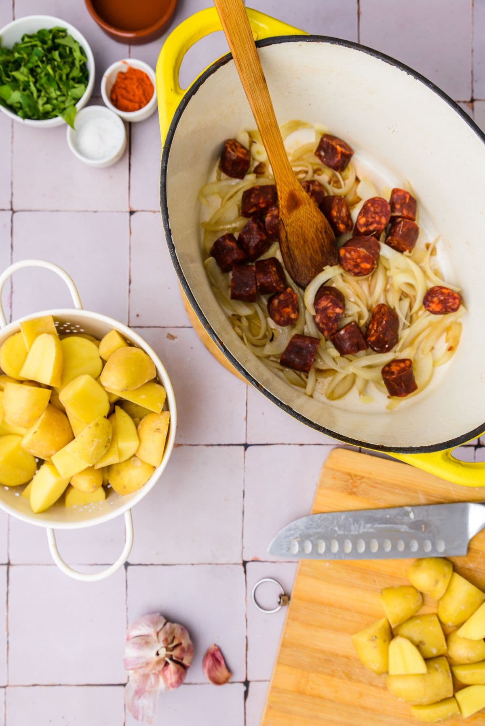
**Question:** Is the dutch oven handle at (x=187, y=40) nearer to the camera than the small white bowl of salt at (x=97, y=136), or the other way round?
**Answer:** the dutch oven handle

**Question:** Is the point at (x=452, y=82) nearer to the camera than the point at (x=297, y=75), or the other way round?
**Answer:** the point at (x=297, y=75)

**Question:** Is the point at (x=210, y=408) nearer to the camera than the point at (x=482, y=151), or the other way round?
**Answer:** the point at (x=482, y=151)

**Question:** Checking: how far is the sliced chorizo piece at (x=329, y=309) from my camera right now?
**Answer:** 59.3 cm

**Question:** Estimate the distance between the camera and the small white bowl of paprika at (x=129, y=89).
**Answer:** 63.3 cm

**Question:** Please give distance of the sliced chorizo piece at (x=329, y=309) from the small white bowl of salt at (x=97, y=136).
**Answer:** 24.2 cm

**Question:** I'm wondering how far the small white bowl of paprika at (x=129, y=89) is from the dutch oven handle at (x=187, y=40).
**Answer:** 12.2 cm

